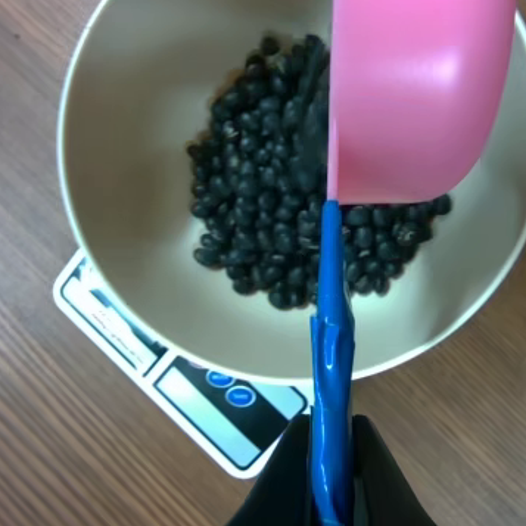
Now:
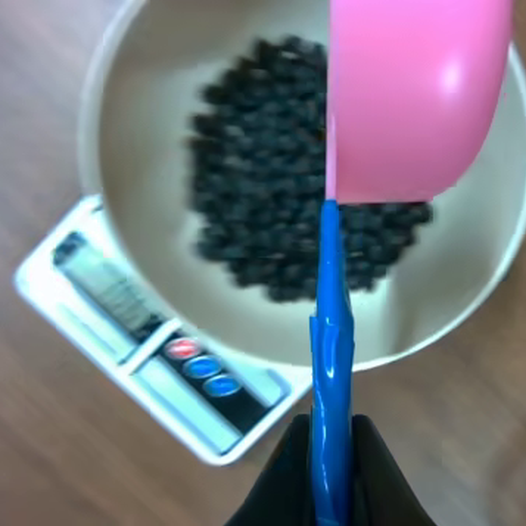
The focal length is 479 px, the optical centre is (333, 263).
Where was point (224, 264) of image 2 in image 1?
[227, 270]
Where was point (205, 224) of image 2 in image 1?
[205, 230]
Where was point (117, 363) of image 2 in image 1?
[141, 373]
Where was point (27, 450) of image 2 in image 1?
[68, 456]
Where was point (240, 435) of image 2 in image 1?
[261, 449]
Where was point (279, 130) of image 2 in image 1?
[282, 130]
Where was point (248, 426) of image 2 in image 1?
[269, 441]
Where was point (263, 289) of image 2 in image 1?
[268, 295]
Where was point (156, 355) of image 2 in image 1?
[174, 367]
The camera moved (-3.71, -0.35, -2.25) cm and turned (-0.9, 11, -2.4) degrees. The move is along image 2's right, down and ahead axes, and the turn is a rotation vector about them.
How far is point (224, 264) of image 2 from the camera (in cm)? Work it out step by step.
In image 1: (227, 270)
Lens distortion: small
Corrected for the turn = (227, 270) rotated by (0.9, -11, 2.4) degrees = (125, 256)
Disparity in x = 125 - 224 = -99 px
Pixels from centre = 125 - 333 = -208 px
Depth = (focal length * move right - pixels from centre * move ahead) / disparity = (479 * (-3.71) - (-208) * (-2.25)) / (-99) = (-1777.09 - 468) / (-99) = -2245.09 / (-99) = 22.7 cm
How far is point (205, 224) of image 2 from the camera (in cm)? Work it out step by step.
In image 1: (205, 230)
Lens distortion: small
Corrected for the turn = (205, 230) rotated by (0.9, -11, 2.4) degrees = (101, 212)
Disparity in x = 101 - 205 = -104 px
Pixels from centre = 101 - 333 = -232 px
Depth = (focal length * move right - pixels from centre * move ahead) / disparity = (479 * (-3.71) - (-232) * (-2.25)) / (-104) = (-1777.09 - 522) / (-104) = -2299.09 / (-104) = 22.1 cm
